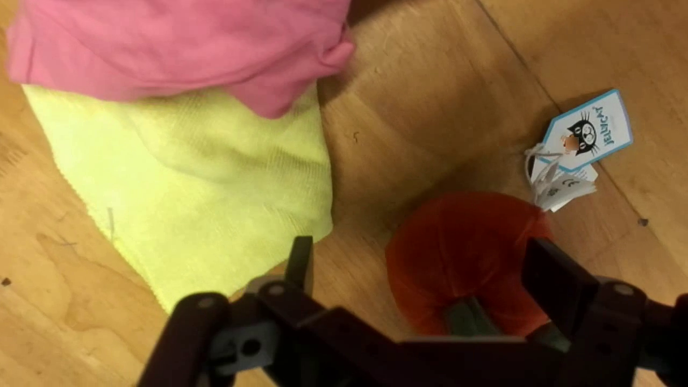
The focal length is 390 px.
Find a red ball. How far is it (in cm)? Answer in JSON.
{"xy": [454, 251], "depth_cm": 17.4}
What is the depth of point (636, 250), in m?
0.233
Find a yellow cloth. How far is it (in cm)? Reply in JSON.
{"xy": [239, 202], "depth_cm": 20.9}
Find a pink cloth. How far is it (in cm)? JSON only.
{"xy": [118, 50], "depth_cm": 14.0}
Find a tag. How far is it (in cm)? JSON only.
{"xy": [588, 132], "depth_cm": 21.2}
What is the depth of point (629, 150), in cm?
21.9
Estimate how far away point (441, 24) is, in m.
0.203
